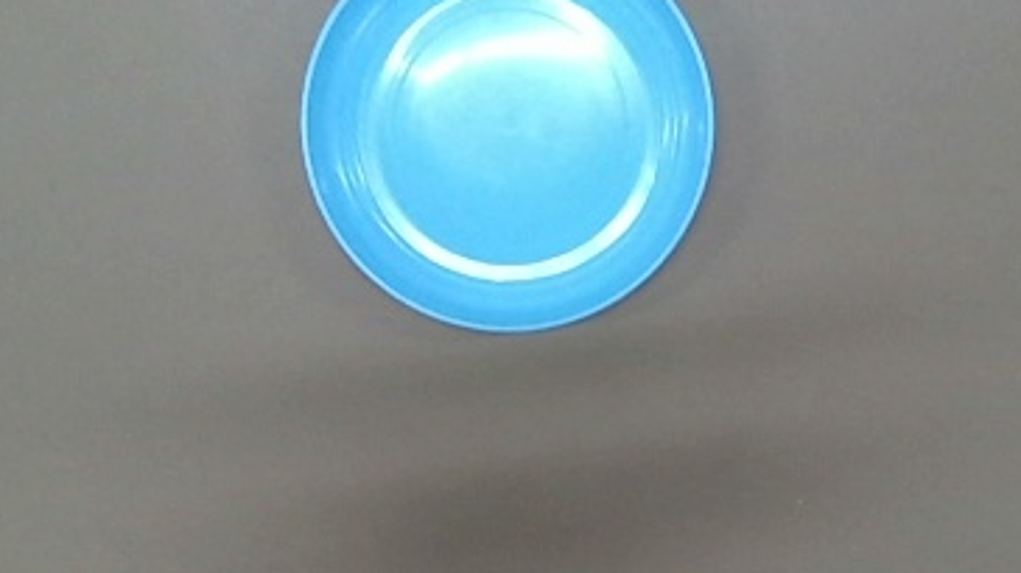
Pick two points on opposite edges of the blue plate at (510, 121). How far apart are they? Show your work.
Physical size: about 19.7 cm
Opposite edges: (303, 124), (714, 124)
Size in pixels = 714 - 303 = 411 px
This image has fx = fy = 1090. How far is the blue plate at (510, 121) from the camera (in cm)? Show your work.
Depth = focal length * physical size / size in pixels = 1090 * 19.7 / 411 = 52.2 cm
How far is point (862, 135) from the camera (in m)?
0.543
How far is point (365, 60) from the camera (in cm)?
52.5
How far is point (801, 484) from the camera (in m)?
0.574
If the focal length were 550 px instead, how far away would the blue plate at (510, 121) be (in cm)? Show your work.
Depth = focal length * physical size / size in pixels = 550 * 19.7 / 411 = 26.4 cm
